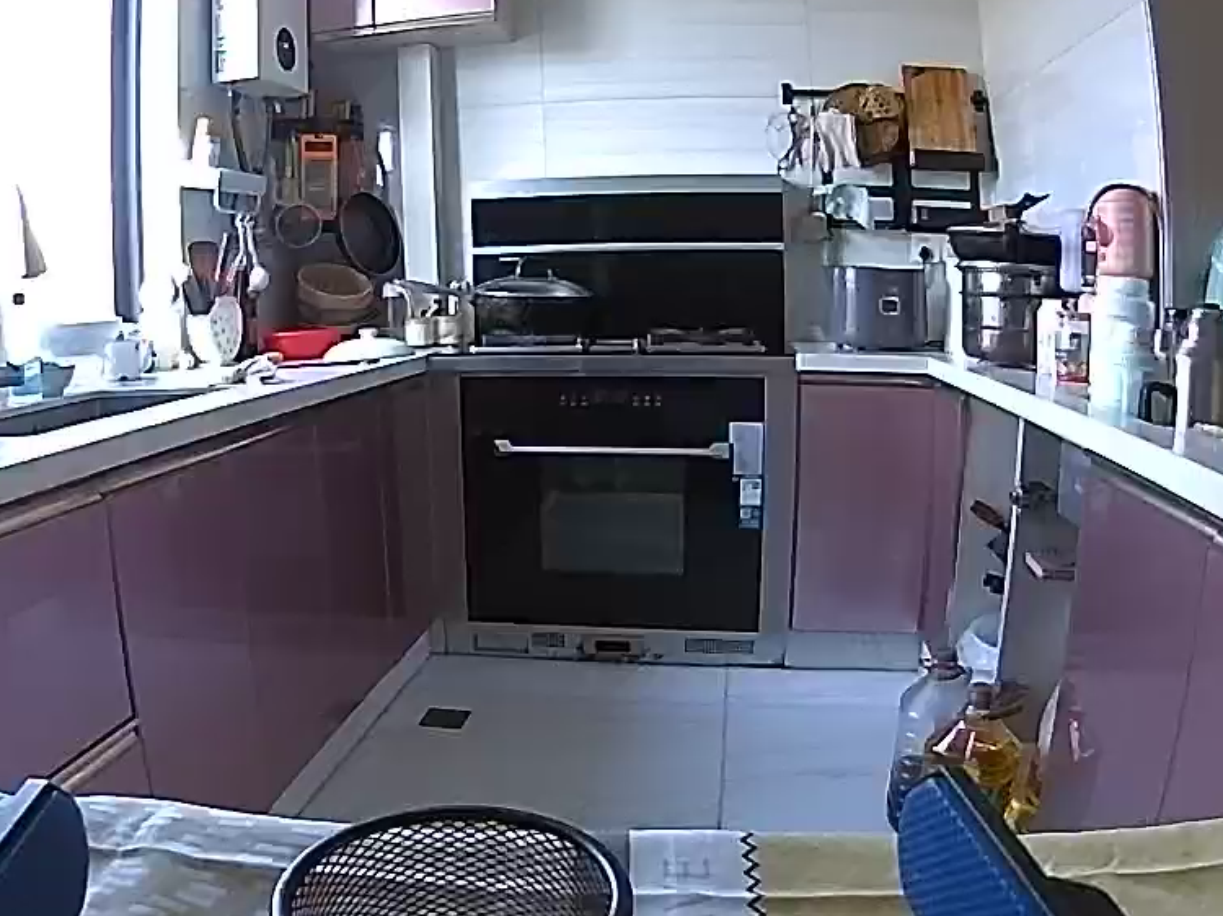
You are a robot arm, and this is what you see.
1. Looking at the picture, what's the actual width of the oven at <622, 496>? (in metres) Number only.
0.794
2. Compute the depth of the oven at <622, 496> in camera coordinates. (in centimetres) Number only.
239.8
